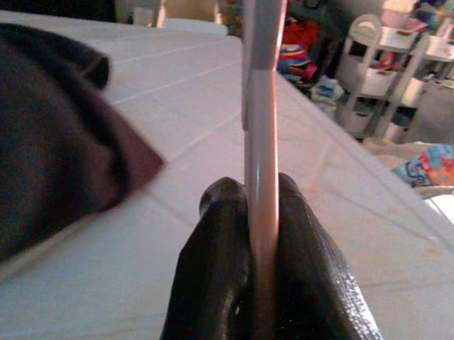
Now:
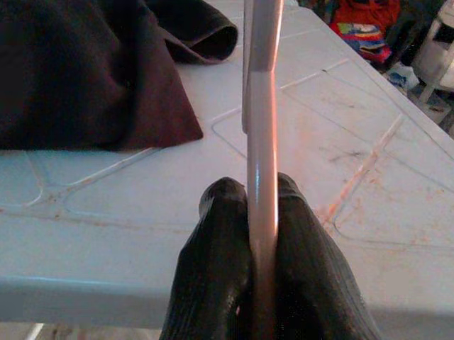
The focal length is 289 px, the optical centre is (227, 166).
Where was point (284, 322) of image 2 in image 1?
on the gripper
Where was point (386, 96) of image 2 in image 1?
[311, 124]
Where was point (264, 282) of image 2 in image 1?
on the gripper
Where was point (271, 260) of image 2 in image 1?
on the gripper
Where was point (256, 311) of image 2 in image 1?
on the gripper
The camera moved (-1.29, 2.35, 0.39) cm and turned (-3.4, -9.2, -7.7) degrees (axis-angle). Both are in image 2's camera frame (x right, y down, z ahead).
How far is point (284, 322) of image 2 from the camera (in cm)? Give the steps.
Match in image 1: it moves with the camera, so can't triangulate
Depth ~ 5.9 cm
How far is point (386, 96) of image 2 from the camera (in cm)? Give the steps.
Match in image 1: (311, 124)
Lens distortion: small
With the camera's turn undone = (311, 124) rotated by (3.4, 9.2, 7.7) degrees = (372, 119)
Parallax in y = 119 - 96 = 23 px
Pixels from centre = 119 - 166 = -47 px
Depth = (focal length * move down - pixels from centre * move ahead) / parallax = (289 * 2.35 - (-47) * 0.39) / 23 = (679.15 - (-18.33)) / 23 = 697.48 / 23 = 30.3 cm
